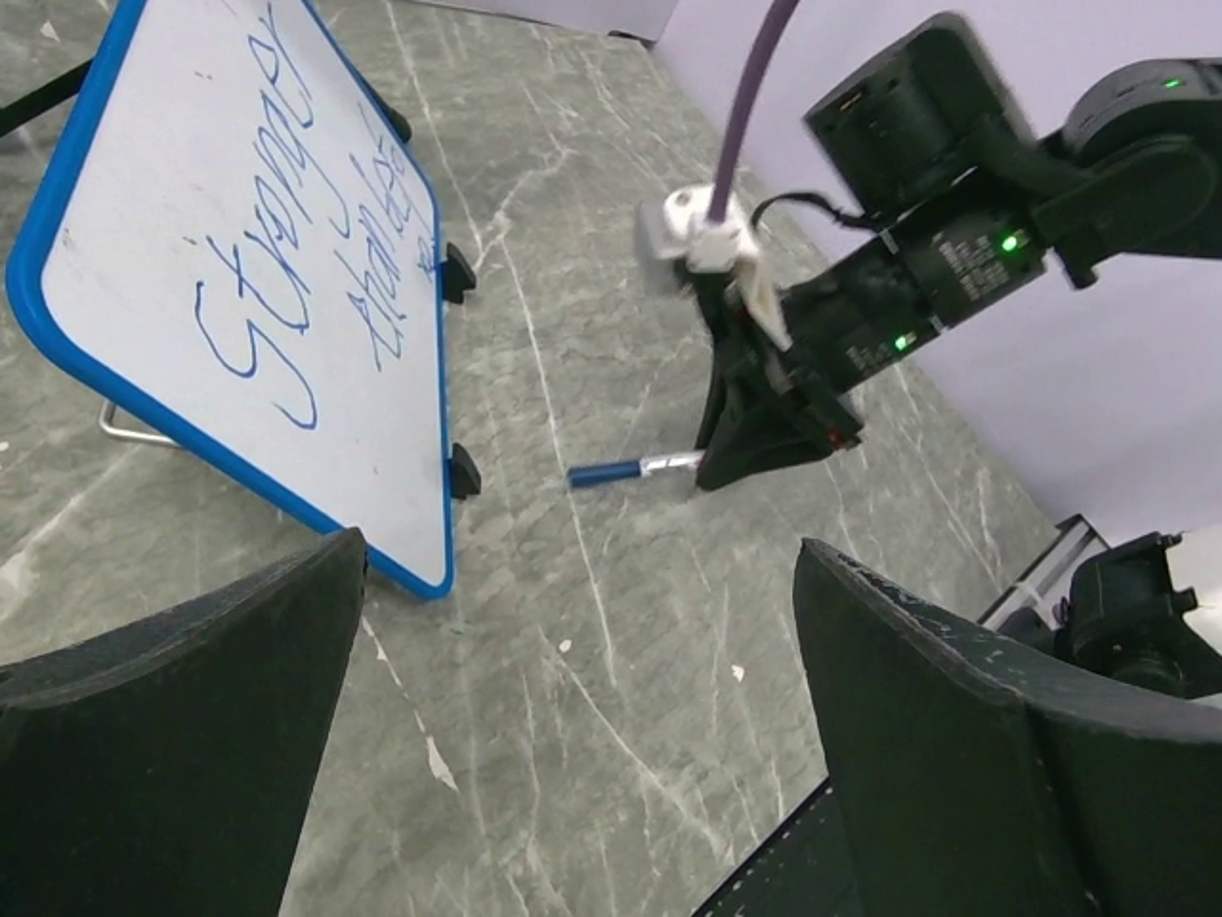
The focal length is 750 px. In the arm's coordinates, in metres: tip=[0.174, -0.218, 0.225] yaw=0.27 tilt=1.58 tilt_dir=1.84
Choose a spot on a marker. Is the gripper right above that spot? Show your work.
Marker: at (587, 476)
Spot straight below the gripper: (343, 811)
Gap right in the picture ≈ 0.096 m
Gap up in the picture ≈ 0.200 m
Picture right, in the arm's axes = (cos(yaw), sin(yaw)) = (cos(0.27), sin(0.27)) = (0.964, 0.267)
Picture up, in the arm's axes = (-sin(yaw), cos(yaw)) = (-0.267, 0.964)
Move = gap right · picture right + gap up · picture up = 0.096 · (0.964, 0.267) + 0.200 · (-0.267, 0.964) = (0.039, 0.218) m
New position = tip + move = (0.174, -0.218) + (0.039, 0.218) = (0.213, 0.000) m
Distance to move = √(0.039² + 0.218²) = 0.221 m
Lined up (within 0.02 m)? 0.221 ≥ 0.02, so no
